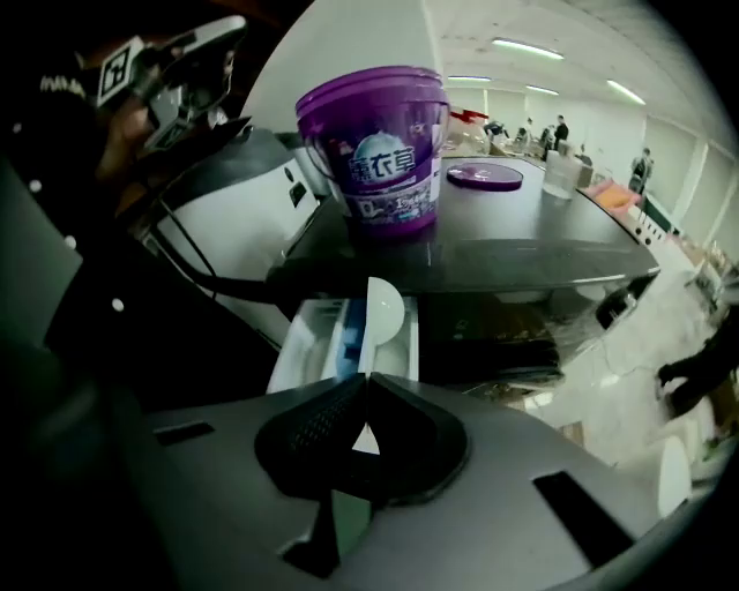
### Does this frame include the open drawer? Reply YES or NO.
YES

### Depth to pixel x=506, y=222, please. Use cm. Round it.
Its depth is about 19cm.

